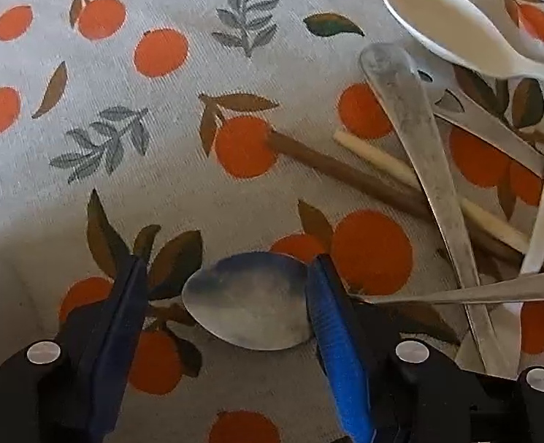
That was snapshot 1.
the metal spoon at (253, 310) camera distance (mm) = 124
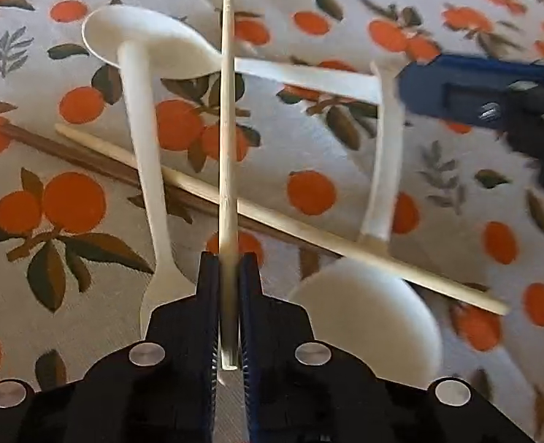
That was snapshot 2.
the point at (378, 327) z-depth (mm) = 150
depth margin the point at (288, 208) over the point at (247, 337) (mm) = 83
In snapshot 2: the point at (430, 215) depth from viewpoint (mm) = 184
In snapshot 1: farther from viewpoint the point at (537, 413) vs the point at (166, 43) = point at (166, 43)
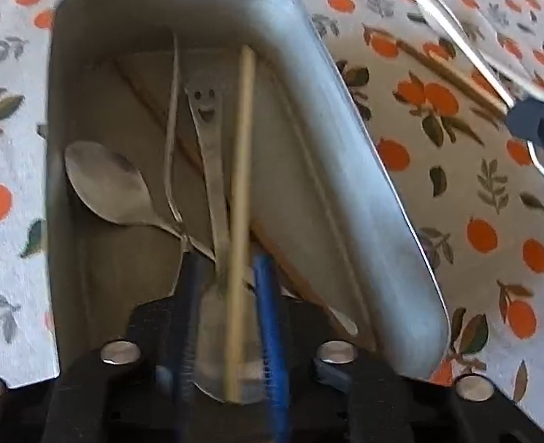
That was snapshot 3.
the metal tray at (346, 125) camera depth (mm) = 182
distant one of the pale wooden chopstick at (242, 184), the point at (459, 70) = point at (459, 70)
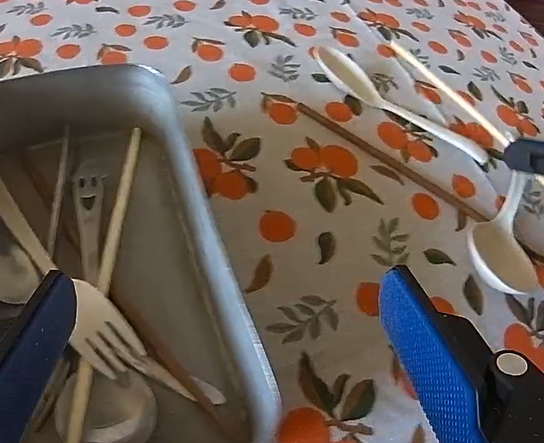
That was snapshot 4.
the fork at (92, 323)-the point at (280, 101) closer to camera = fork at (92, 323)
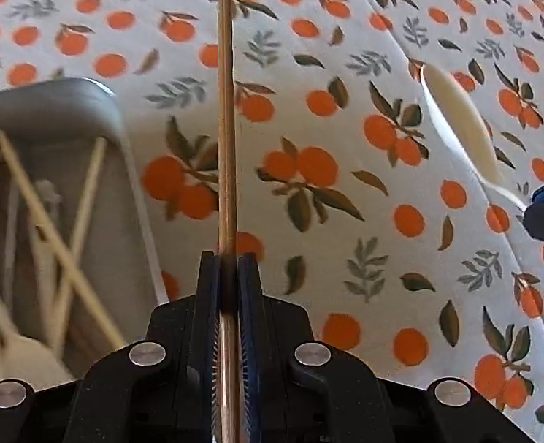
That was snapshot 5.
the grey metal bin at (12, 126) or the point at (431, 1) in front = grey metal bin at (12, 126)
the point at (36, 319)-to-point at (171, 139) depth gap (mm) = 56
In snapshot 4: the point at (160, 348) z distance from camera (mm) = 195
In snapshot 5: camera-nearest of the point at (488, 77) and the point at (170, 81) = point at (170, 81)
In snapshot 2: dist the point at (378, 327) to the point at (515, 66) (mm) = 107
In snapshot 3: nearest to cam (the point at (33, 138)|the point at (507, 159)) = point at (33, 138)
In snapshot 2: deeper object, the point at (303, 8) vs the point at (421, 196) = point at (303, 8)
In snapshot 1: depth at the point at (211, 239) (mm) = 137
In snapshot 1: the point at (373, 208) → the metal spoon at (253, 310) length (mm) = 49
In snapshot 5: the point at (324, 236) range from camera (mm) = 247
